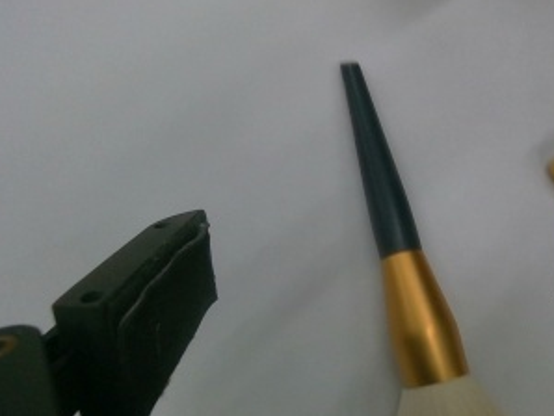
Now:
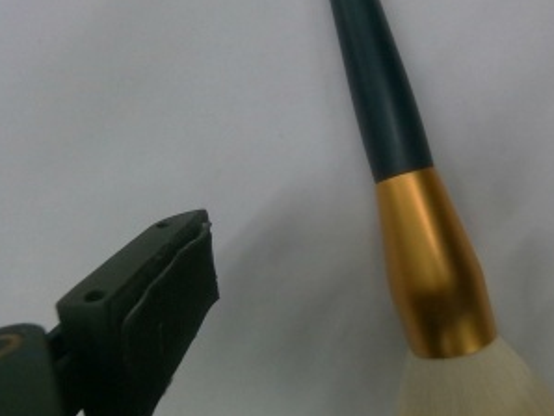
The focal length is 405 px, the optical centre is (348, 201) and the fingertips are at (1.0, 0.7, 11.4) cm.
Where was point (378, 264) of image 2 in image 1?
[377, 326]
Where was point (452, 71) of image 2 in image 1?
[433, 191]
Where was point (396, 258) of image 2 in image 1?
[395, 312]
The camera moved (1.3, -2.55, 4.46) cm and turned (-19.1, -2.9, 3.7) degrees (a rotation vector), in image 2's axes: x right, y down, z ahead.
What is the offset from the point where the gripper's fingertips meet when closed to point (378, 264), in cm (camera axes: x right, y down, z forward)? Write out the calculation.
In image 1: (377, 326)
Lens distortion: small
Without the rotation = (377, 326) rotated by (19.1, 2.9, -3.7) degrees = (400, 185)
Disparity in y = 185 - 264 = -79 px
Pixels from centre = 185 - 201 = -16 px
Depth = (focal length * move down - pixels from centre * move ahead) / disparity = (405 * (-2.55) - (-16) * 4.46) / (-79) = (-1032.75 - (-71.36)) / (-79) = -961.39 / (-79) = 12.2 cm
Right of the camera = (x - centre x) * depth / focal length = (378 - 348) * 12.2 / 405 = 0.9 cm
Down from the camera = (y - centre y) * depth / focal length = (264 - 201) * 12.2 / 405 = 1.9 cm
From the fingertips = (right, down, depth) - fingertips = (0.9, 1.9, 12.2) - (1.0, 0.7, 11.4) = (-0.1, 1.2, 0.8) cm
Between the fingers? maybe
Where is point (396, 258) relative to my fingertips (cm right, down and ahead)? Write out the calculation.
In image 1: (395, 312)
Lens distortion: small
Without the rotation = (395, 312) rotated by (19.1, 2.9, -3.7) degrees = (417, 171)
Disparity in y = 171 - 258 = -87 px
Pixels from centre = 171 - 201 = -30 px
Depth = (focal length * move down - pixels from centre * move ahead) / disparity = (405 * (-2.55) - (-30) * 4.46) / (-87) = (-1032.75 - (-133.8)) / (-87) = -898.95 / (-87) = 10.3 cm
Right of the camera = (x - centre x) * depth / focal length = (396 - 348) * 10.3 / 405 = 1.2 cm
Down from the camera = (y - centre y) * depth / focal length = (258 - 201) * 10.3 / 405 = 1.4 cm
From the fingertips = (right, down, depth) - fingertips = (1.2, 1.4, 10.3) - (1.0, 0.7, 11.4) = (0.2, 0.7, -1.1) cm
Between the fingers? yes
